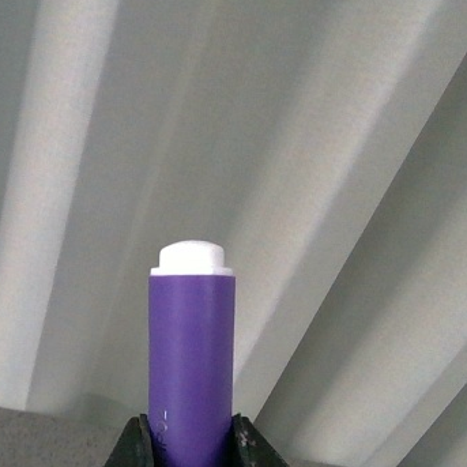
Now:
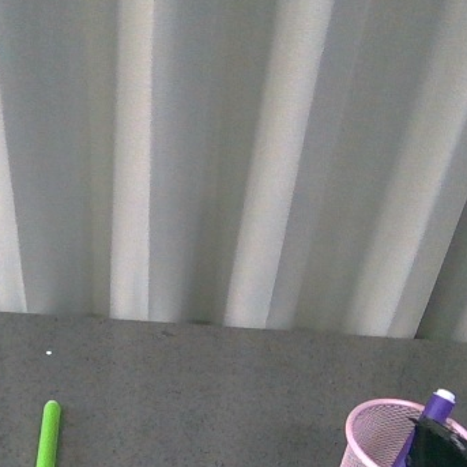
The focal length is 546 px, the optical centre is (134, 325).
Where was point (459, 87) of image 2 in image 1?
[353, 93]
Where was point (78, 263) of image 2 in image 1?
out of view
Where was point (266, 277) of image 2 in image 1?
[25, 339]
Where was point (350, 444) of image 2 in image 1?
out of view
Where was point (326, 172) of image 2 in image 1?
[133, 189]
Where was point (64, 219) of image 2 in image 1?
out of view
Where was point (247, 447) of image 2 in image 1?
out of view
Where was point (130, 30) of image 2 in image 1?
out of view
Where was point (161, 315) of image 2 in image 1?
out of view
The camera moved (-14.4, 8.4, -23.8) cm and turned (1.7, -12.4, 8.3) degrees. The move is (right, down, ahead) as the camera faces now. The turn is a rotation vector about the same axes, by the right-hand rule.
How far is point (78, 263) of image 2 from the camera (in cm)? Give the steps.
In image 1: out of view, so can't triangulate
Depth by eye ≈ 68.4 cm
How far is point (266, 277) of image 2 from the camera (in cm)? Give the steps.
In image 1: (25, 339)
Lens distortion: small
Without the rotation = (25, 339) rotated by (-1.7, 12.4, -8.3) degrees = (148, 362)
Disparity in x = 148 − 266 = -118 px
Pixels from centre = 148 − 134 = 14 px
Depth = (focal length × move right − pixels from centre × move ahead) / disparity = (546 × (-14.4) − 14 × (-23.8)) / (-118) = (-7862.4 − (-333.2)) / (-118) = -7529.2 / (-118) = 63.8 cm
